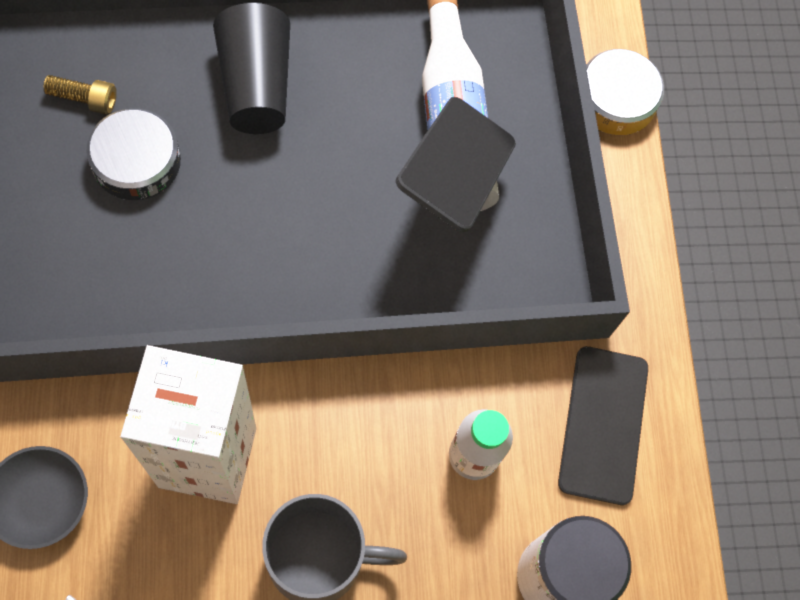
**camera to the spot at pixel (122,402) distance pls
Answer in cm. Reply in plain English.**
The distance from the camera to the spot at pixel (122,402) is 99.1 cm.

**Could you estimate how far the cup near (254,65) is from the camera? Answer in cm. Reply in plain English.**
Looking through the camera, the cup near (254,65) is about 103.7 cm away.

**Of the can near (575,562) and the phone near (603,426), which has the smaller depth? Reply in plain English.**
The nearer to the camera, of the can near (575,562) and the phone near (603,426), is the can.

